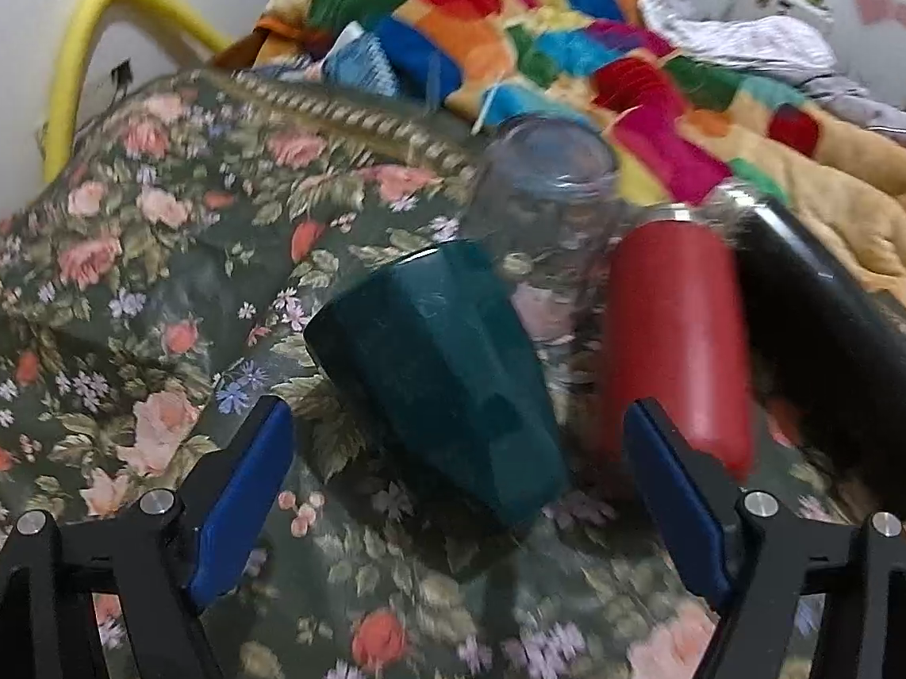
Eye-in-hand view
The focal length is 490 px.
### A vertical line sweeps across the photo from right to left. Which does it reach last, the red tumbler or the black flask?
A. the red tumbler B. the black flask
A. the red tumbler

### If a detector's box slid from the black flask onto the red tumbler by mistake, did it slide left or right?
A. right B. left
B. left

